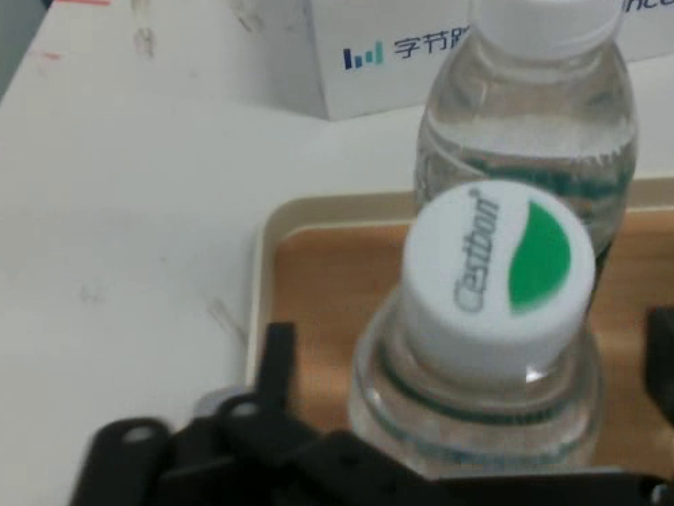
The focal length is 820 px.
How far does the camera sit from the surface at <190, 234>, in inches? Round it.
Roughly 15 in.
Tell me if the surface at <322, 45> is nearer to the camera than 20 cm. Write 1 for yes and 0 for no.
0
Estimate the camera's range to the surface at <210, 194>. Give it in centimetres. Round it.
Depth: 38 cm.
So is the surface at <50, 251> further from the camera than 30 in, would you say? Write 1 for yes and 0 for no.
0
